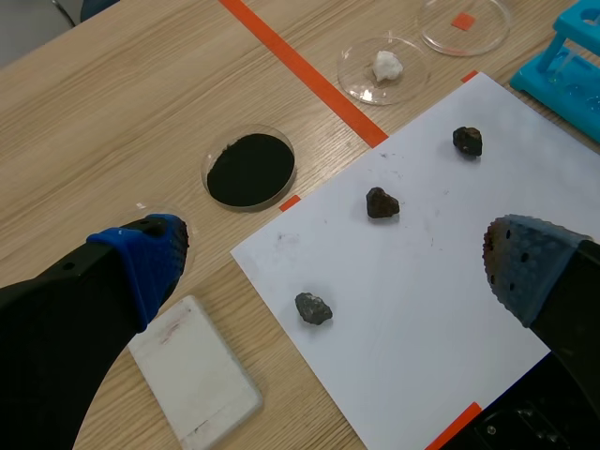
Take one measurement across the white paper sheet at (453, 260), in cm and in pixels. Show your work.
Physical size: about 21.2 cm
Edge pixels: (375, 149), (529, 368)
Size in pixels = sqrt((529 - 375)^2 + (368 - 149)^2) = 268 px
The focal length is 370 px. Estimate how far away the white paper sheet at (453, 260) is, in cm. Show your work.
Depth = focal length * physical size / size in pixels = 370 * 21.2 / 268 = 29.3 cm
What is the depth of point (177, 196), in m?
0.35
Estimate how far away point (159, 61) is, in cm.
42.4
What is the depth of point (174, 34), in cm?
43.9
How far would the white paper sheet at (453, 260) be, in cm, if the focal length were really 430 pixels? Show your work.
Depth = focal length * physical size / size in pixels = 430 * 21.2 / 268 = 34.0 cm
